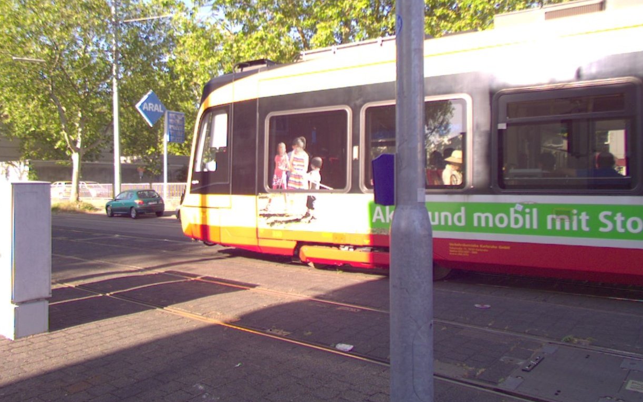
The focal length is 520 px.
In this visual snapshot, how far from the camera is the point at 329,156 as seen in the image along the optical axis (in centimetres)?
784

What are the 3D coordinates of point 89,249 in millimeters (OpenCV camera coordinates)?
(-4989, 1027, 10879)

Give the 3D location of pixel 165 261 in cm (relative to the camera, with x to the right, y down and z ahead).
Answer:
(-282, 105, 925)

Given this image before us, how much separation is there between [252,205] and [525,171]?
4.17 meters

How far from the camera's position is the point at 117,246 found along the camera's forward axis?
38.9ft

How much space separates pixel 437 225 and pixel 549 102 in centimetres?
196

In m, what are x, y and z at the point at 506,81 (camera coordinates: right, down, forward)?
(2.23, -1.42, 6.58)

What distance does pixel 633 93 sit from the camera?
6.60 meters

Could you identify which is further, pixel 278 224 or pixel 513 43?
pixel 278 224

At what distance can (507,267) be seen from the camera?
6.76 m

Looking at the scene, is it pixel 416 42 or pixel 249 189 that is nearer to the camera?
pixel 416 42

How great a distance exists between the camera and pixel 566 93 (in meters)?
6.33

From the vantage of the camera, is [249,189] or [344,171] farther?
[249,189]

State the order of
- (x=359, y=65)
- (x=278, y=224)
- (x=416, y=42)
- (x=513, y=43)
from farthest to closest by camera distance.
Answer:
(x=278, y=224), (x=359, y=65), (x=513, y=43), (x=416, y=42)

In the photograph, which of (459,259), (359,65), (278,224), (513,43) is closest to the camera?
(513,43)

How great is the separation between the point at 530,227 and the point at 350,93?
2.96 metres

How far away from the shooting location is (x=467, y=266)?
23.2ft

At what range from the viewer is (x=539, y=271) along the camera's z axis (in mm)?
6578

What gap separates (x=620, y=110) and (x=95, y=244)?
35.6 feet

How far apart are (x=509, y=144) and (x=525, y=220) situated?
2.99ft

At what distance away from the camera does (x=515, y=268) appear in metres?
6.71

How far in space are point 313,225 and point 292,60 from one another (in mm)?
2826

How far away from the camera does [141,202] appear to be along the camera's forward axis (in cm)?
2491
